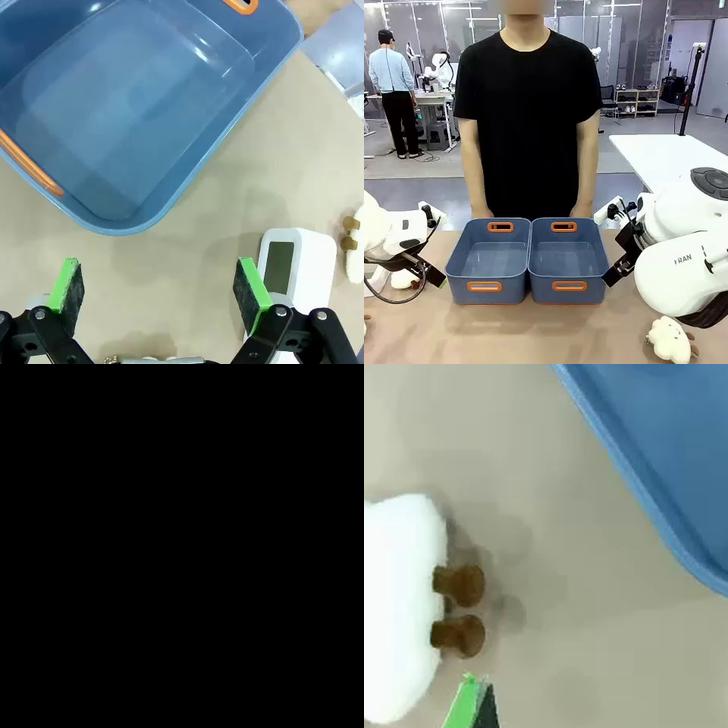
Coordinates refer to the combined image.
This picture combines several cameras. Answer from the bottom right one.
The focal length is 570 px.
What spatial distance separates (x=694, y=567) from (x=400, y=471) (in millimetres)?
189

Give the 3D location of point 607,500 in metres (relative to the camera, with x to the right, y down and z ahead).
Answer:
(0.027, -0.021, 0.255)

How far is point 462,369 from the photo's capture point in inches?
11.22

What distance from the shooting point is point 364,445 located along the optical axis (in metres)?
0.30

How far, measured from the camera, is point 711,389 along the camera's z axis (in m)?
0.24

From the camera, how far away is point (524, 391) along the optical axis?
27.3 centimetres

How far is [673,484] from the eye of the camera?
24.0 cm

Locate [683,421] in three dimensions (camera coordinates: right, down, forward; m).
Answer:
(0.059, -0.055, 0.241)

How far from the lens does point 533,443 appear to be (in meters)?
0.27

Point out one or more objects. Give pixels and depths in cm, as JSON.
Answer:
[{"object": "sheep plush", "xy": [375, 596], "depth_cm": 23.9}]

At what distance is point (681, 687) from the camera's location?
0.777 feet

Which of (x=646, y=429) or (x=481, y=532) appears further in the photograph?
(x=481, y=532)

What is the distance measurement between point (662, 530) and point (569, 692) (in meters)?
0.12

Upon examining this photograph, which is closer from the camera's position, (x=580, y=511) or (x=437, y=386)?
(x=580, y=511)

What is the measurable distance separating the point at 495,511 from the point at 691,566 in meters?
0.14

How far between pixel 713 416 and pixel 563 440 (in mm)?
70

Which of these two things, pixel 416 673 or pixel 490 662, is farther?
pixel 490 662

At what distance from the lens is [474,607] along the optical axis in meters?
0.27
